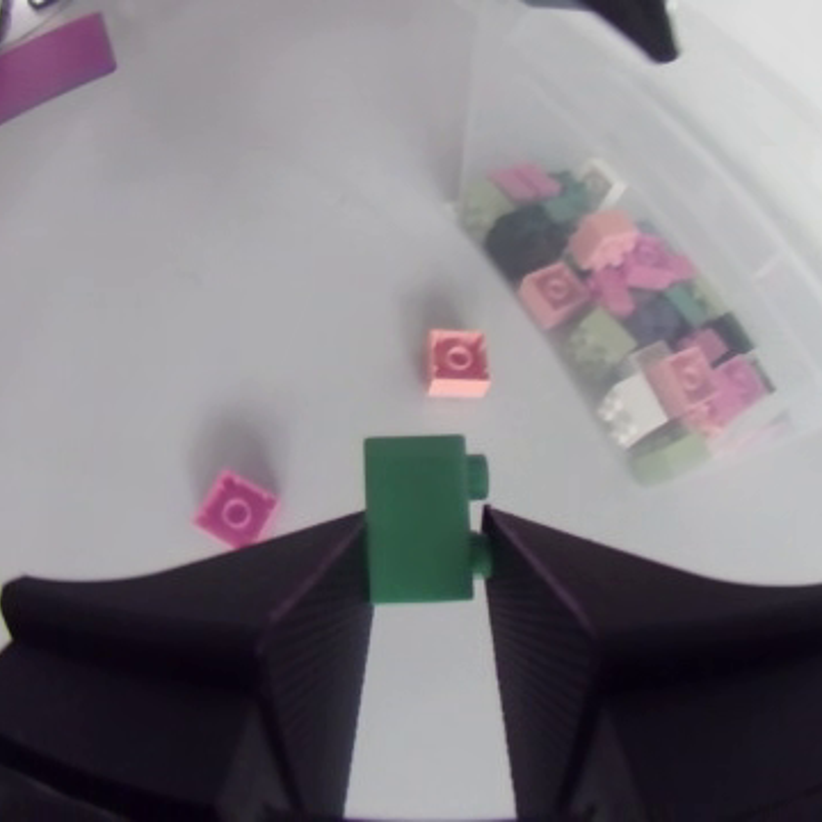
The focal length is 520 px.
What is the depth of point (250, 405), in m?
0.267
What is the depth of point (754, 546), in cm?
27.6
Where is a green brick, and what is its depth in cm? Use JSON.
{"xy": [421, 524], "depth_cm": 9.7}
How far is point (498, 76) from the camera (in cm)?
23.0
